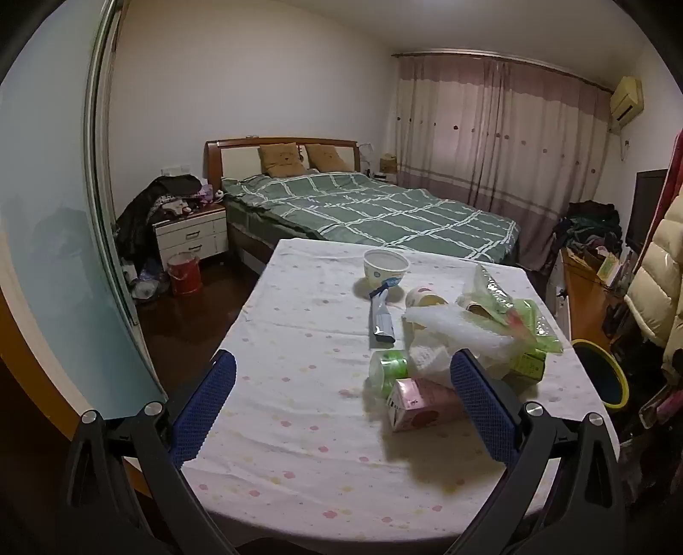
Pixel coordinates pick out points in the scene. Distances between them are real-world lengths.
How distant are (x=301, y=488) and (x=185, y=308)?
1683 millimetres

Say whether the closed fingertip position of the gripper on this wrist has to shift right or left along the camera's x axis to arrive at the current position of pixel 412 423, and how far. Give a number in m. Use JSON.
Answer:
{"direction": "right", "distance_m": 0.074}

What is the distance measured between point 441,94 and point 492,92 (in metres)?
0.70

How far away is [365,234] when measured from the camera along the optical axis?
128.4 centimetres

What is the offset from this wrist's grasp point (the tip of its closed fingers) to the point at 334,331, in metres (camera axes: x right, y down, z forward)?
(-0.007, 0.039, 0.252)

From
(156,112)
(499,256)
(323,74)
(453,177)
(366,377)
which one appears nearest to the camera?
(366,377)

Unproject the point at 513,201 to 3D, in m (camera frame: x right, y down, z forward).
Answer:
(2.026, -0.937, 2.467)

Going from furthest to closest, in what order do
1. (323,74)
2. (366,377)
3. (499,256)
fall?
(323,74) > (499,256) > (366,377)

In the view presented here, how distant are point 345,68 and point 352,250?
10.145ft

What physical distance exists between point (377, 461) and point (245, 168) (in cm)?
241.7

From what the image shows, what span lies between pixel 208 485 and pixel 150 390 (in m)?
0.91

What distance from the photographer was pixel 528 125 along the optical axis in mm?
2011

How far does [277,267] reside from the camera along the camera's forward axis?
536 millimetres

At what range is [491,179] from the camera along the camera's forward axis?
2582 millimetres

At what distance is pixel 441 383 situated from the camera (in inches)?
9.35

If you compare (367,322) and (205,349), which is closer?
(367,322)

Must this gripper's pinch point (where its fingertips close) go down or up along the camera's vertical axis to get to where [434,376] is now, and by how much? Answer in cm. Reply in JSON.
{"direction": "down", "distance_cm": 5.8}

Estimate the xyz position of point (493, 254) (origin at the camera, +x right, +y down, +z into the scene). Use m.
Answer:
(0.784, -0.141, 1.174)

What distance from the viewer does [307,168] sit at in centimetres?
251.8

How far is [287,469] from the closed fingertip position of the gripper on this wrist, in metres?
0.17

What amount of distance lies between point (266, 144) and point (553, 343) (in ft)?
8.37

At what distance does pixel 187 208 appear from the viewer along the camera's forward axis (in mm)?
1616

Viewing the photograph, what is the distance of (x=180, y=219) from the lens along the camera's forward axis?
159.1cm

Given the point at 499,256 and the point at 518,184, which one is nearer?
the point at 499,256

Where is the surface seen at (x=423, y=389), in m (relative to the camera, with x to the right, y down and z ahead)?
(0.084, 0.107, 0.238)

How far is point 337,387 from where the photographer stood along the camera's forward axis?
0.29 meters

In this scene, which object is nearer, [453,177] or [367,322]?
[367,322]
